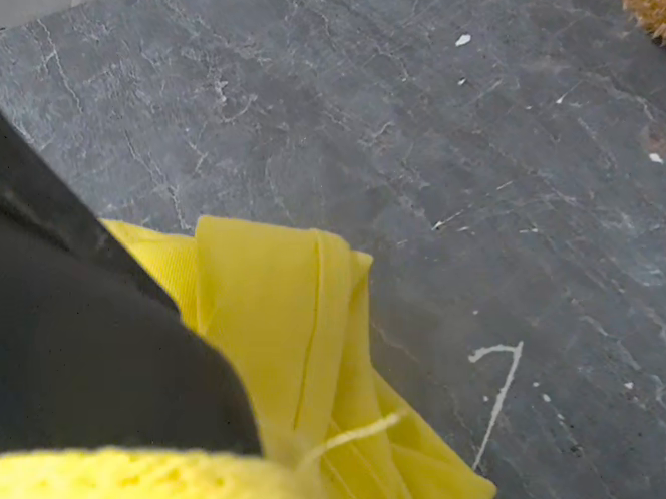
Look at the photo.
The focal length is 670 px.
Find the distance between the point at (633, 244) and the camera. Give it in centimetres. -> 37.3 cm
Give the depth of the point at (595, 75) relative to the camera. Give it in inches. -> 17.3 in
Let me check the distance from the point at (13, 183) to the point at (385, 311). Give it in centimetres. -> 28.8 cm
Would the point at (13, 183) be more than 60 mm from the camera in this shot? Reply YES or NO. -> YES
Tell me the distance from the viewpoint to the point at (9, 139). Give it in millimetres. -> 77 mm
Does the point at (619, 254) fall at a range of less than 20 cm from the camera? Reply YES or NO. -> NO
